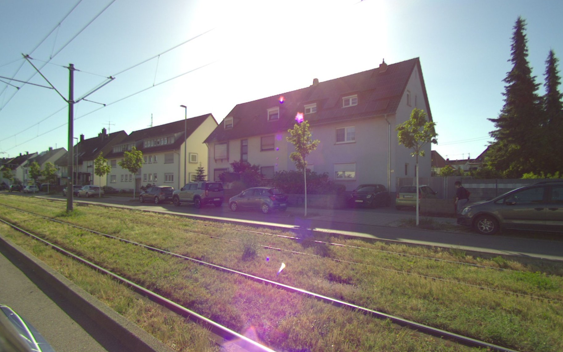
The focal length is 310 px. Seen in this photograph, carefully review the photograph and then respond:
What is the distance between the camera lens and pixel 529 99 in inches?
901

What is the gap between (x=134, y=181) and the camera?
48.7 meters

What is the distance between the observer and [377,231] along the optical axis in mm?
10342

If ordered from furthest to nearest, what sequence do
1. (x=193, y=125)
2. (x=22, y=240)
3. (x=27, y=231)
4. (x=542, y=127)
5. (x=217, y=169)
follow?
(x=193, y=125)
(x=217, y=169)
(x=542, y=127)
(x=27, y=231)
(x=22, y=240)

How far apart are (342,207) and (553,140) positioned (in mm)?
15584

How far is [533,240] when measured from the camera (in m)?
8.97

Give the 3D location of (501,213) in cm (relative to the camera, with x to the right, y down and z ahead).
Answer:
(703, 116, 1006)

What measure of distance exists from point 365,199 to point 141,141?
4227 centimetres

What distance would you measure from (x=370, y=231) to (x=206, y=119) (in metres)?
37.4

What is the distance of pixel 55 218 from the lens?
515 inches

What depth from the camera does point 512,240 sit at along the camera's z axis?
903 cm

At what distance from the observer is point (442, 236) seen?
31.1 feet

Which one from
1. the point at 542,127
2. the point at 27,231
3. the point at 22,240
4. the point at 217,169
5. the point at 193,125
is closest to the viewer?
the point at 22,240

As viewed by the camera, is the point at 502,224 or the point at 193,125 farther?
the point at 193,125

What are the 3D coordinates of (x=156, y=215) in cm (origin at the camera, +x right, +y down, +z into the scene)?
(-598, 184, 1455)

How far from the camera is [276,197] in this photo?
56.0 ft

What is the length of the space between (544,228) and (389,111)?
13977mm

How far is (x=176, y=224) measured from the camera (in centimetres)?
1115

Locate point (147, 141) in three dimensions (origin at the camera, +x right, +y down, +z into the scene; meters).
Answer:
(-20.69, -5.13, 46.82)

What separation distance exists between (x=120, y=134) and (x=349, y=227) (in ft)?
210

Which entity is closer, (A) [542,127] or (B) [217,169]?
(A) [542,127]

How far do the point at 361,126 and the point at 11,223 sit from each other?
2143 cm

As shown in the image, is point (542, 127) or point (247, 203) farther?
point (542, 127)
